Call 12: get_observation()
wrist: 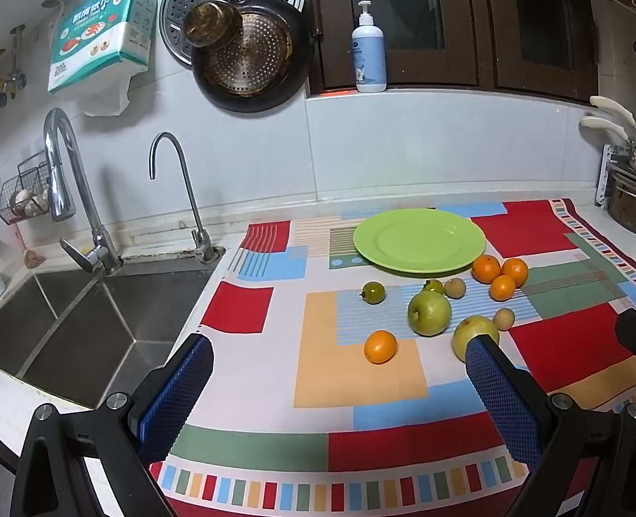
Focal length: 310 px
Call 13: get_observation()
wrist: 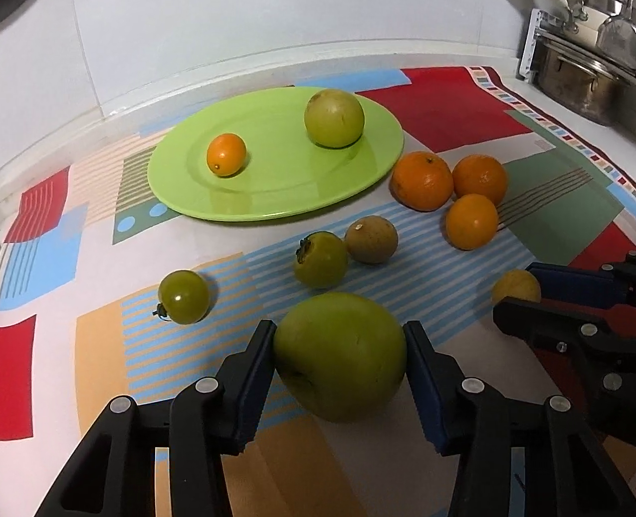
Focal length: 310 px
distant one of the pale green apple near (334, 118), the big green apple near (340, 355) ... pale green apple
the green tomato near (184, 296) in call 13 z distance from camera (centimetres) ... 14.0
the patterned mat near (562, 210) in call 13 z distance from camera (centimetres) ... 19.4
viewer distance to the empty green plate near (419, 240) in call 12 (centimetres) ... 49.2
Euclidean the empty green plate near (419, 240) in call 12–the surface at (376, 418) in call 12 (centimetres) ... 32.7
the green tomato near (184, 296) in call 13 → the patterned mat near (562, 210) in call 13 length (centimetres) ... 28.1
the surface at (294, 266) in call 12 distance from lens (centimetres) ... 48.3
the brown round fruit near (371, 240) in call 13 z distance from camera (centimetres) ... 15.7
